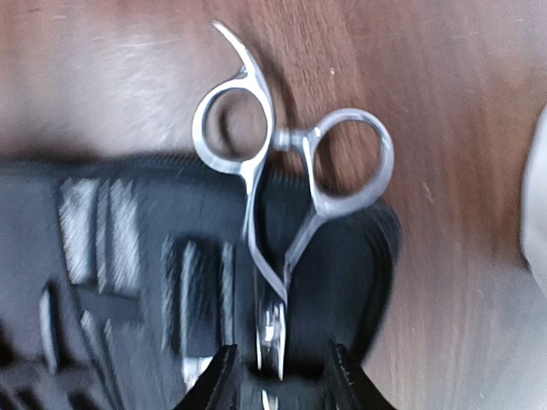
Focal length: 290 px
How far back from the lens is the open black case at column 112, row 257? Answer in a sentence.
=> It's about 0.095 m away.
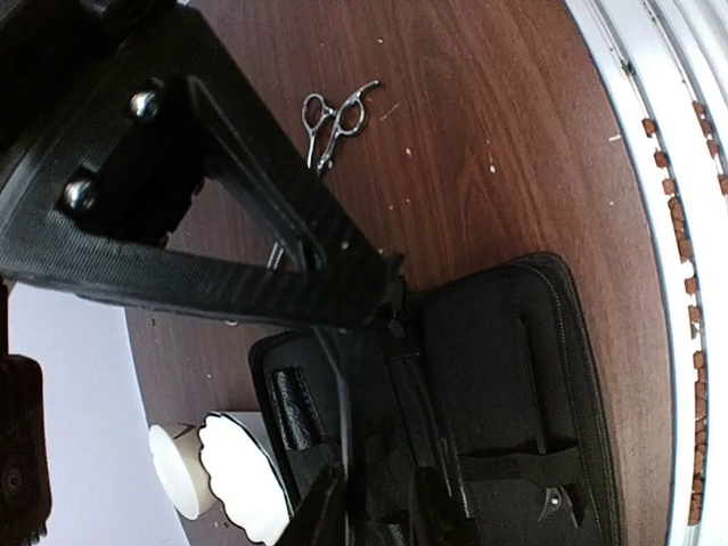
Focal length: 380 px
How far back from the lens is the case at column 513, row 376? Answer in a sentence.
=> It's about 0.185 m away.
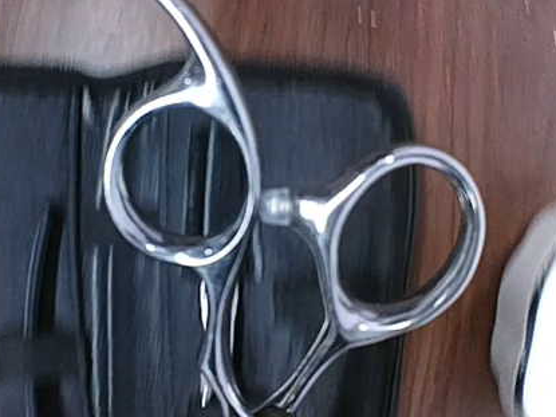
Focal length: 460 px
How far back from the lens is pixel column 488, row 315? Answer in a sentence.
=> It's about 0.178 m away.
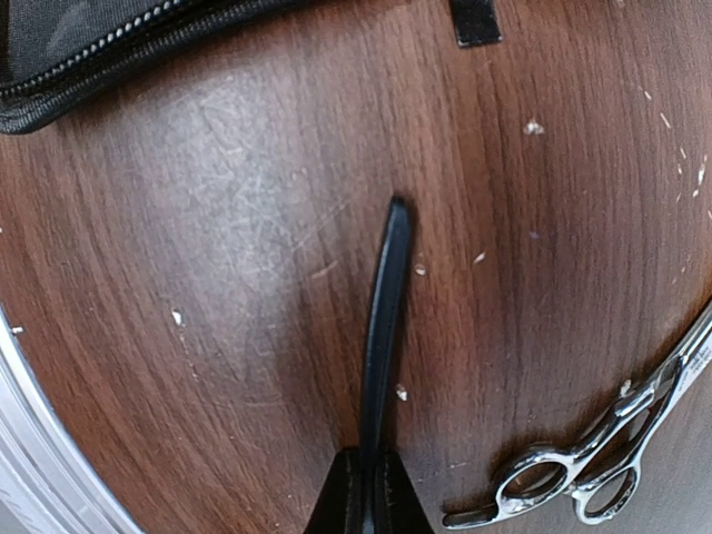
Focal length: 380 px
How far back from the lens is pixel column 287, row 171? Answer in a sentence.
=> It's about 0.069 m away.
